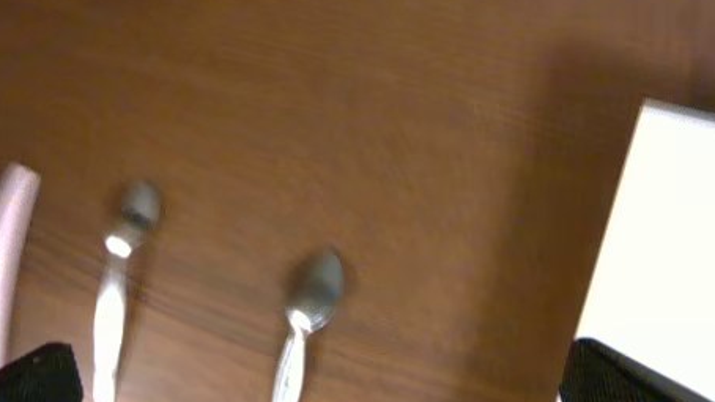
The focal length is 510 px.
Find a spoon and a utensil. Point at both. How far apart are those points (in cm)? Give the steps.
Spoon: at (311, 309), depth ≈ 28.9 cm
Utensil: at (142, 204), depth ≈ 30.9 cm
Gap across the image ≈ 11.8 cm
Depth gap = 30.9 - 28.9 = 2.0 cm
Total distance = sqrt(gap across the image^2 + depth gap^2) = sqrt(11.8^2 + 2.0^2) = 12.0 cm
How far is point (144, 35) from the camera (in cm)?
31.8
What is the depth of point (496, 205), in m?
0.274
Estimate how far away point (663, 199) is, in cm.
22.6
